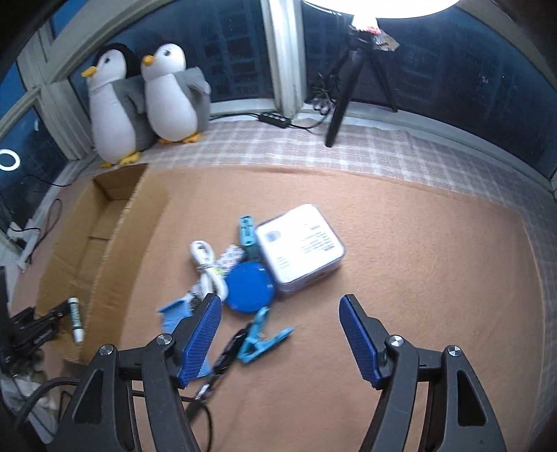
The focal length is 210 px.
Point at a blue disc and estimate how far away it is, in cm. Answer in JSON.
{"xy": [248, 281], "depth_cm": 18.8}
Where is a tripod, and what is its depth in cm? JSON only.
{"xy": [354, 62], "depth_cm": 21.4}
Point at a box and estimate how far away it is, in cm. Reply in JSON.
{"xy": [103, 239], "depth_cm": 24.5}
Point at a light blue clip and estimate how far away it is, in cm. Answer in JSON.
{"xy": [254, 347], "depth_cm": 16.3}
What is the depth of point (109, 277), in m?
0.170
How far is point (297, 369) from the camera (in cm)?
15.1
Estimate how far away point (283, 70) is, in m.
0.297
